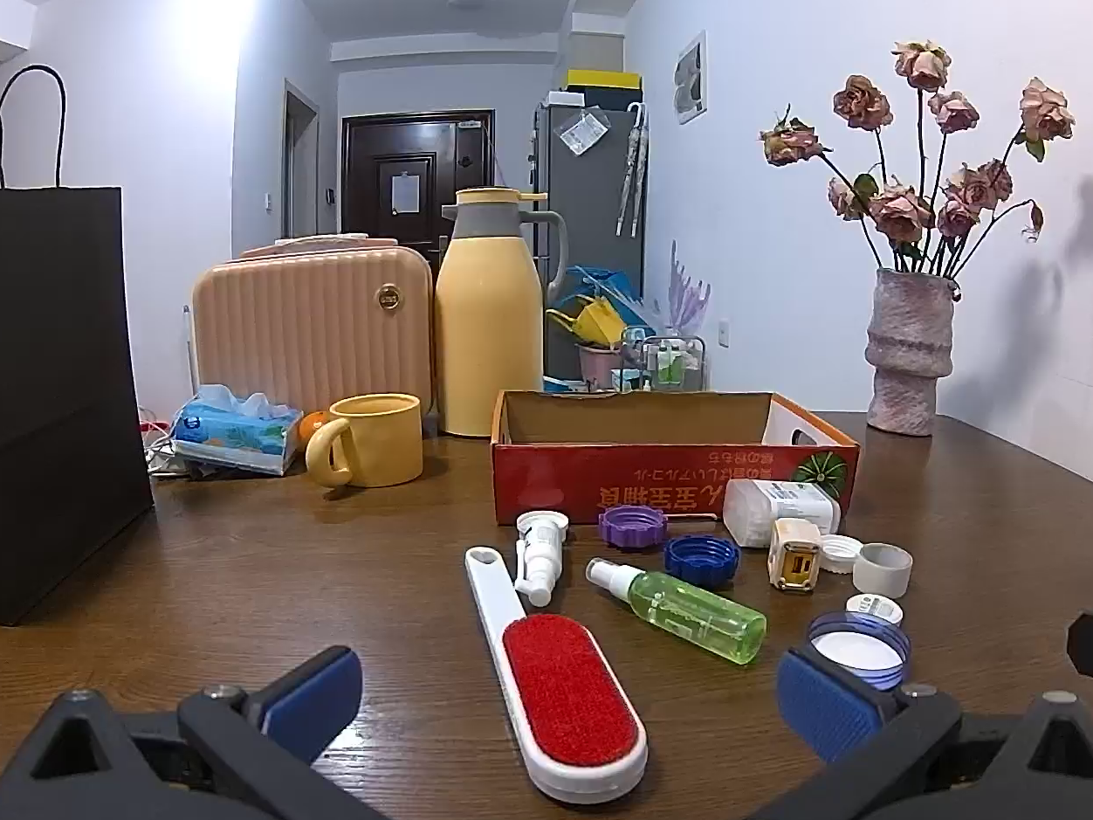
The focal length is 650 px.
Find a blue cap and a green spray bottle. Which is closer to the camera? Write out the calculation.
Blue cap: pixel (702, 561), depth ~ 47.4 cm
Green spray bottle: pixel (683, 612), depth ~ 38.2 cm
Depths: 38.2 < 47.4
Closer: green spray bottle
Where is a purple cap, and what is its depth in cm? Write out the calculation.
Position in the image: (633, 525)
Edge pixels: (598, 528), (667, 528)
Span in the image = 667 - 598 = 69 px
Actual span ~ 5.4 cm
Depth = focal length * actual span / span in the image = 650 * 5.4 / 69 = 50.9 cm
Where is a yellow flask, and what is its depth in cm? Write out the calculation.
Position in the image: (489, 314)
Edge pixels: (435, 308), (543, 316)
Span in the image = sqrt((543 - 435)**2 + (316 - 308)**2) = 108 px
Actual span ~ 13.7 cm
Depth = focal length * actual span / span in the image = 650 * 13.7 / 108 = 82.5 cm
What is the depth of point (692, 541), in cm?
48.5
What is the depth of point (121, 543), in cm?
49.5
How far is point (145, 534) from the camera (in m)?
0.519
